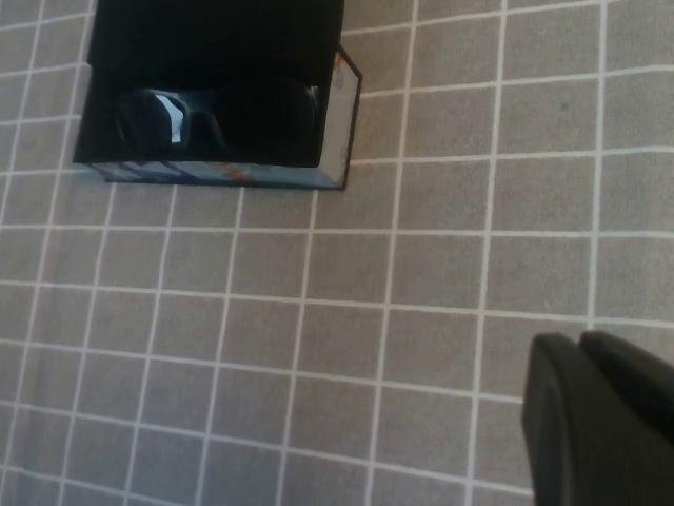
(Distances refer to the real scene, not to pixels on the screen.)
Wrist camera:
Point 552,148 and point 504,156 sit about 0.022 m from each other.
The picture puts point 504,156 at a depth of 0.319 m.
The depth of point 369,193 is 0.342 m.
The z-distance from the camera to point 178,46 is 0.358 m.
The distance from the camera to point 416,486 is 0.304 m.
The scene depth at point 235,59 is 0.345 m.
